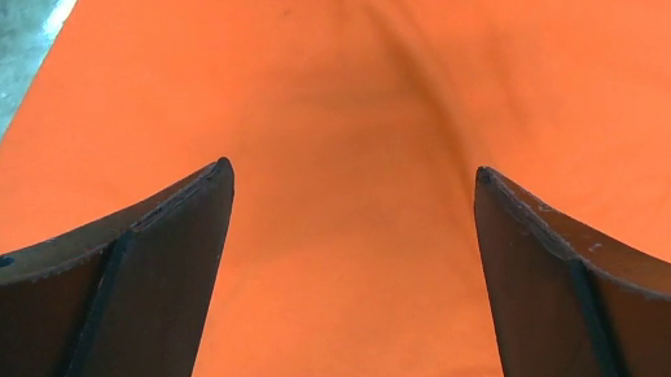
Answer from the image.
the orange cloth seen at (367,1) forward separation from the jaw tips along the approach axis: 14.3 cm
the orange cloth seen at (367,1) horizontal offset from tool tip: right 0.1 cm
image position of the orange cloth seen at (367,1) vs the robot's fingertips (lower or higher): higher
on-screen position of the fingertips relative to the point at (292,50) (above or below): below
